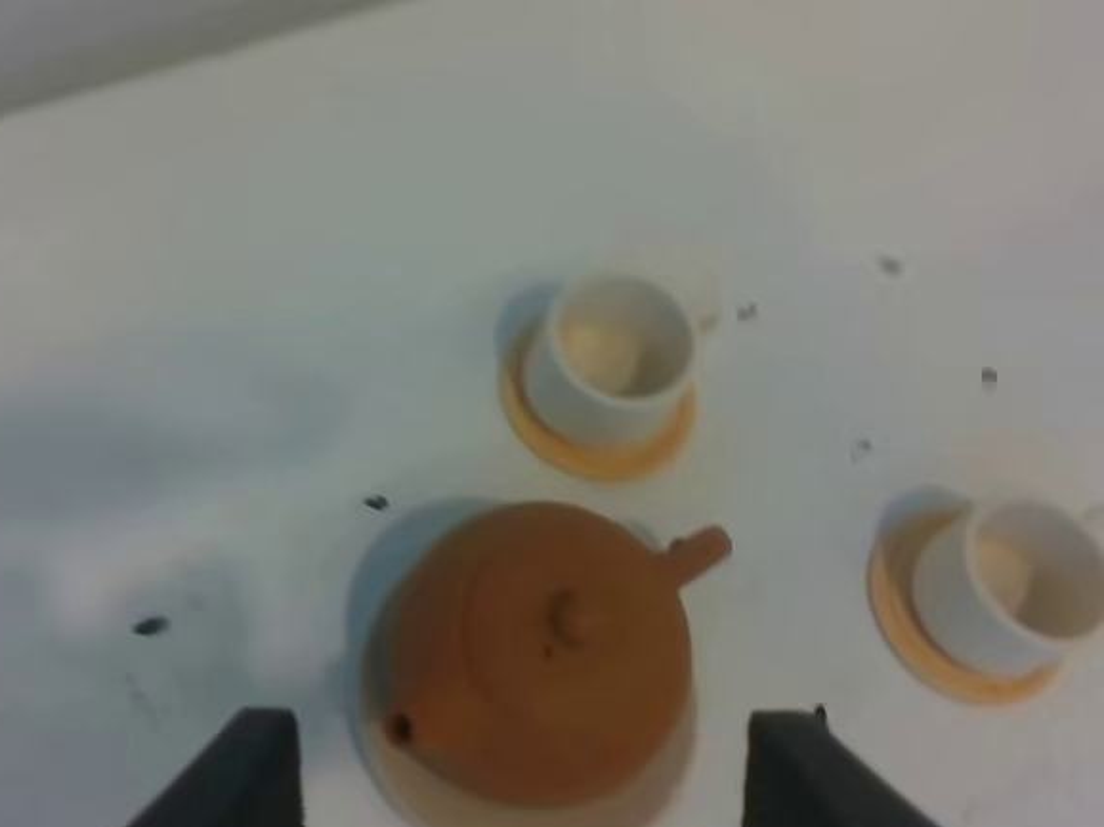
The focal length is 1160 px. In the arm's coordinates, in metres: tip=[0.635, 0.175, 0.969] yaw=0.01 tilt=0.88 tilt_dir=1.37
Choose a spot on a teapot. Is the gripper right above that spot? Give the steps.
Teapot: at (551, 661)
Going straight down, the gripper lands: below the picture
Error right in the picture: about 0.052 m
Error up in the picture: about 0.058 m
Picture right, in the arm's axes = (cos(yaw), sin(yaw)) = (cos(0.01), sin(0.01)) = (1.000, 0.010)
Picture up, in the arm's axes = (-sin(yaw), cos(yaw)) = (-0.010, 1.000)
Move = error right * picture right + error up * picture up = 0.052 * (1.000, 0.010) + 0.058 * (-0.010, 1.000) = (0.051, 0.059) m
New position = tip + move = (0.635, 0.175) + (0.051, 0.059) = (0.686, 0.234) m
Distance to move = sqrt(0.051^2 + 0.059^2) = 0.078 m
Lined up (within 0.02 m)? 0.078 >= 0.02, so no
